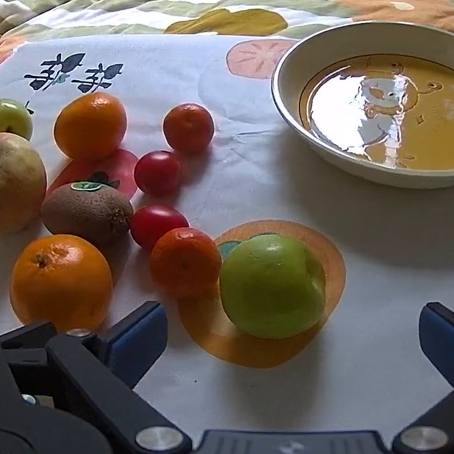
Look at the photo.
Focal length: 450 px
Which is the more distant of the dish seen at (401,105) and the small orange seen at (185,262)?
the dish
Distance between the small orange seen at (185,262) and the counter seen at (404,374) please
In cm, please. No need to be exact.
about 13 centimeters
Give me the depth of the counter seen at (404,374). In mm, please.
about 215 millimeters
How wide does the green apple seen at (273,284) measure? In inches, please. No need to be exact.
about 2 inches
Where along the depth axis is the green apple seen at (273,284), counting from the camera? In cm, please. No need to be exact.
about 20 centimeters
